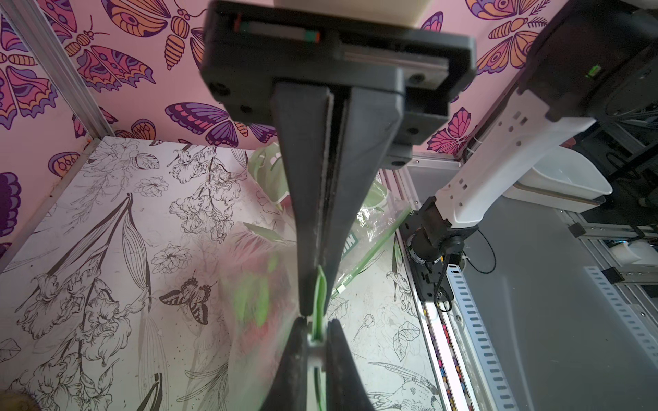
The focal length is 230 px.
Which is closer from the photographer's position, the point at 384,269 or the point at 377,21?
the point at 377,21

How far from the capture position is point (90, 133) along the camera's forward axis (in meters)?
0.564

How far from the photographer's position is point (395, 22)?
0.082 meters

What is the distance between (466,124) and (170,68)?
2.513ft

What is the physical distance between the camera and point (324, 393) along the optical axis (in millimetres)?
63

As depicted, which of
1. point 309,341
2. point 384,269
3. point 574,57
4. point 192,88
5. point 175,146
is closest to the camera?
point 309,341

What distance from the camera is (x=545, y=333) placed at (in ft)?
1.501

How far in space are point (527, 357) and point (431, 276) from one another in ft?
0.679

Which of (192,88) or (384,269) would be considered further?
(192,88)

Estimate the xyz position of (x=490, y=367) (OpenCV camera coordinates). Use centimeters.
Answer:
(30.4, 27.4, 40.5)

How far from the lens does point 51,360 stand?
31.8 centimetres

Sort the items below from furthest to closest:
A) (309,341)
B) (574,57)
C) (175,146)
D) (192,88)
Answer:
(175,146) > (192,88) > (574,57) > (309,341)

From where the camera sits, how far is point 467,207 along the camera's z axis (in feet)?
1.140

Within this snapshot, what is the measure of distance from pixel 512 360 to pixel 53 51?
103.0 cm

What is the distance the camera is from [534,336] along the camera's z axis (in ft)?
1.476

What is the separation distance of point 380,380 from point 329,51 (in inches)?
17.34

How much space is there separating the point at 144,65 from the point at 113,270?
39.4 cm

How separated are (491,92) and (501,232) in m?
0.338

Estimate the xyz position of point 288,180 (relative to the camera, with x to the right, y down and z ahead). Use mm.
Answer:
(-11, -7, 84)

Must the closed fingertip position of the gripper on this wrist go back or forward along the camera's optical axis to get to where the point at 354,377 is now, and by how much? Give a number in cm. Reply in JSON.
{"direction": "back", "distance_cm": 3.0}

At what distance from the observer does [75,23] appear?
0.430 metres

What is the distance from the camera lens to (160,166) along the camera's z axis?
0.536m

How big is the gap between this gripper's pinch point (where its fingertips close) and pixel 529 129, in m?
0.309

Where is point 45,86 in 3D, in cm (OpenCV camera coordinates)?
(-54.8, -21.5, 46.0)

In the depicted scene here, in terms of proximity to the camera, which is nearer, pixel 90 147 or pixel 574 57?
pixel 574 57

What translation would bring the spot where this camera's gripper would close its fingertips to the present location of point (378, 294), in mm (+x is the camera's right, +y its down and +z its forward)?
(117, 119, 352)

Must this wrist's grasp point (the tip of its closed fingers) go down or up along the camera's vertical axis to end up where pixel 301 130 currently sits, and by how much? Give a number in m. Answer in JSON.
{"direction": "up", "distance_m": 0.074}
